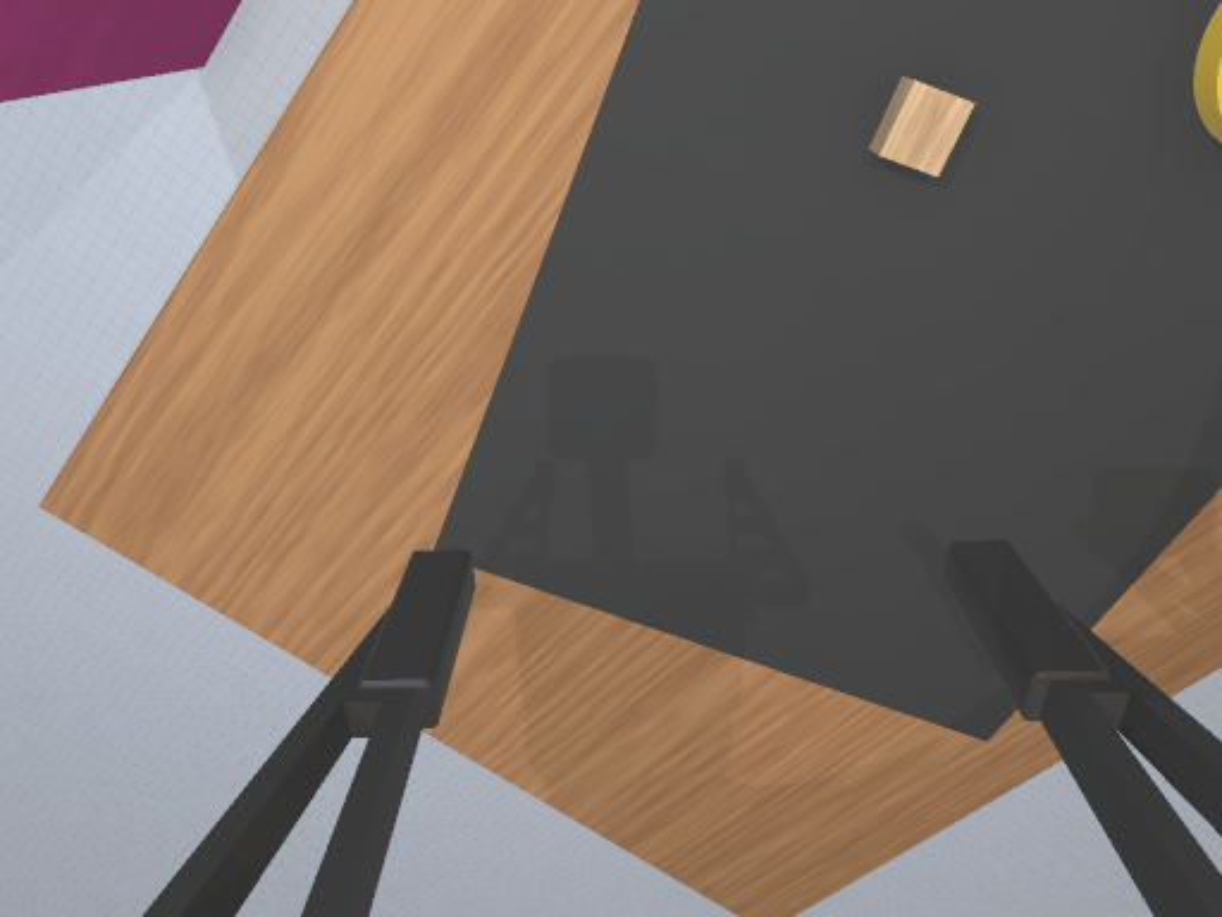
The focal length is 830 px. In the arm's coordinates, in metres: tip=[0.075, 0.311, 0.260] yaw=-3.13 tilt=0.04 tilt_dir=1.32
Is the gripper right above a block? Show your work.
Block: pixel (920, 125)
Spot straight below the gripper: (658, 169)
Gap right in the image ≈ 0.113 m
Gap up in the image ≈ 0.019 m
Image right, in the arm's axes = (cos(yaw), sin(yaw)) = (cos(-3.13), sin(-3.13)) = (-1.000, -0.012)
Image up, in the arm's axes = (-sin(yaw), cos(yaw)) = (0.012, -1.000)
Move = gap right * image right + gap up * image up = 0.113 * (-1.000, -0.012) + 0.019 * (0.012, -1.000) = (-0.113, -0.020) m
Target = tip + move = (0.075, 0.311) + (-0.113, -0.020) = (-0.038, 0.291) m
Distance to move = sqrt((-0.113)^2 + (-0.020)^2) = 0.115 m
Lined up (within 0.02 m)? 0.115 >= 0.02, so no
